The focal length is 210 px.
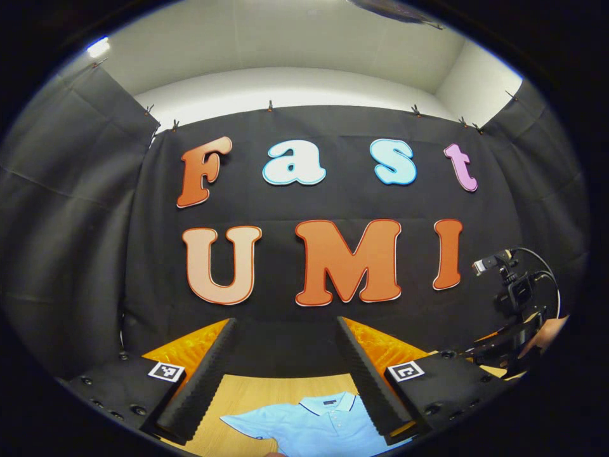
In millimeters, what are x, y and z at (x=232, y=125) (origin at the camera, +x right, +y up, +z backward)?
(-374, 636, -920)

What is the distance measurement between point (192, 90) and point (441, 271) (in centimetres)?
200.0

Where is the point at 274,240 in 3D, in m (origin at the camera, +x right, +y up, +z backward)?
(-0.101, -0.047, -0.677)

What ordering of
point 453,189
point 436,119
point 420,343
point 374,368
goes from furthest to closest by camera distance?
point 436,119 → point 453,189 → point 420,343 → point 374,368

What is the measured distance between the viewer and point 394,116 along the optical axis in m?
0.918

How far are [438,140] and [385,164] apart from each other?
0.479m

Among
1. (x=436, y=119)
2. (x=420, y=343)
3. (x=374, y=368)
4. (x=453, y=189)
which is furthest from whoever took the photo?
(x=436, y=119)

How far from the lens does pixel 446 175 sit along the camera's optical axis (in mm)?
778

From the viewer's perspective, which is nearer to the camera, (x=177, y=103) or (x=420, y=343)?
(x=420, y=343)

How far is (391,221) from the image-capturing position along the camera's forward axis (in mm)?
684

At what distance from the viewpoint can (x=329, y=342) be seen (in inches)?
24.42

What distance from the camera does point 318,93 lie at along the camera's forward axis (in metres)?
1.053

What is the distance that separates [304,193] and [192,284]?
578 mm

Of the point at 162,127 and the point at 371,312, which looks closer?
the point at 371,312

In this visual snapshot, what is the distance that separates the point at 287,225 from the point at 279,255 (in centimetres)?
12.1

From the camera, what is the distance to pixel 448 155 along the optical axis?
81.0 centimetres

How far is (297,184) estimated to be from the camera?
763mm

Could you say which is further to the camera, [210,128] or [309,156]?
[210,128]

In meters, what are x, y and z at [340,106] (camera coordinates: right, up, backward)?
(0.219, 0.770, -0.937)

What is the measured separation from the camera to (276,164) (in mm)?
800

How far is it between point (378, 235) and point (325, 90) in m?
1.146

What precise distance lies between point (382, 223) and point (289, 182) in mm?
387

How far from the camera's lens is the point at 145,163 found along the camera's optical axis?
0.808 m
